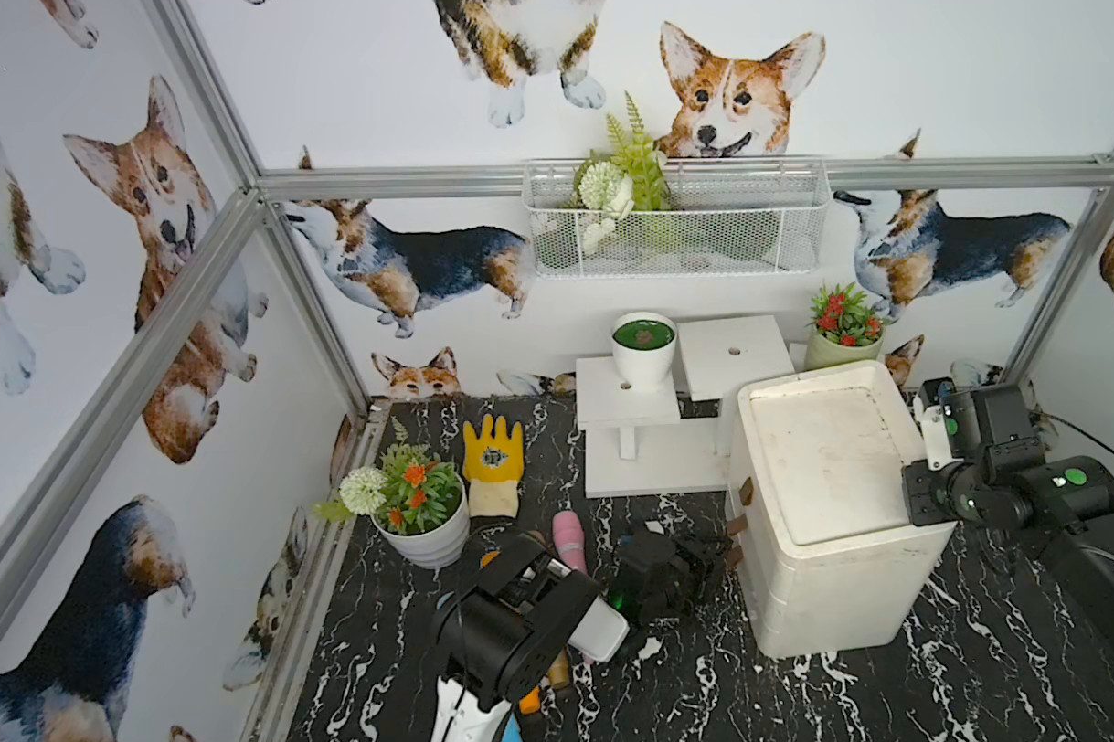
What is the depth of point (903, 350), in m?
1.221
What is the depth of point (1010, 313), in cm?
115.1
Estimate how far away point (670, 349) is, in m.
0.980
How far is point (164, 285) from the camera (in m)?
0.773
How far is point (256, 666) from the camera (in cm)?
94.9
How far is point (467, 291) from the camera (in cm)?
110.2
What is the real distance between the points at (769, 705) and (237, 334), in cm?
85.8
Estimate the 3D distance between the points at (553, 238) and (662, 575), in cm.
45.9
